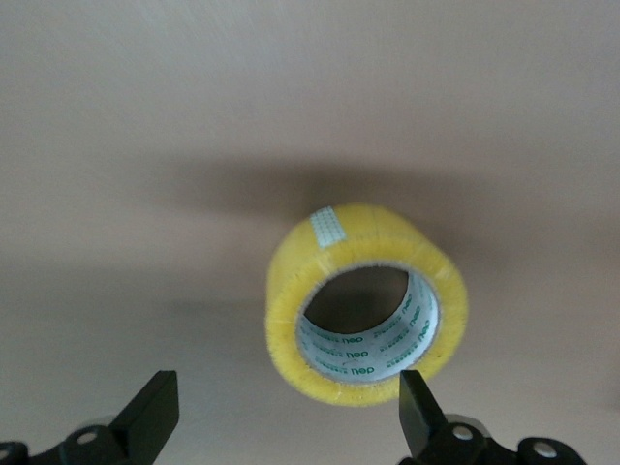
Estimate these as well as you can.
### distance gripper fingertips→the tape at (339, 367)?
Something like 5.6 cm.

